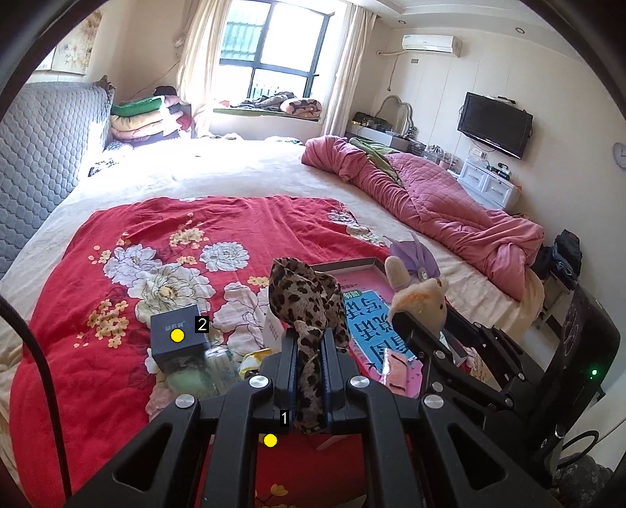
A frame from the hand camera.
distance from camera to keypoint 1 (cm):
22.9
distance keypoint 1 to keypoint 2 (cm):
16.8
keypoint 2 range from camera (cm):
25.5
